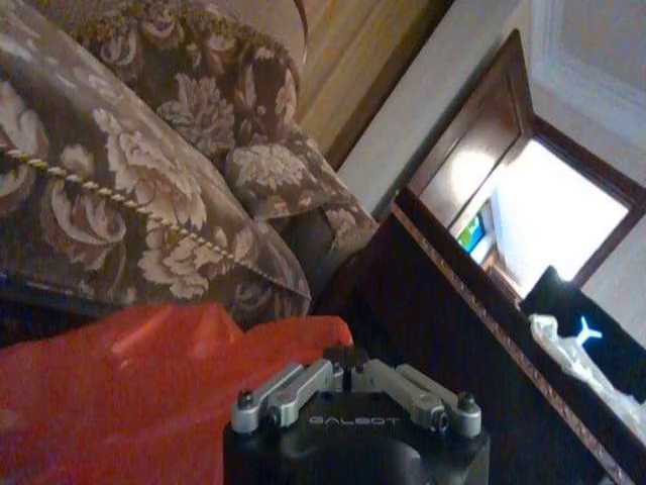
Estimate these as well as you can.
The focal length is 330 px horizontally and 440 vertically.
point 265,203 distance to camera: 4.0 feet.
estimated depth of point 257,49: 4.6 feet.
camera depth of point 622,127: 7.6 feet.
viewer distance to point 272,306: 3.4 feet.
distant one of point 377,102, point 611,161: Point 377,102.
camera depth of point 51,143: 1.7 feet.
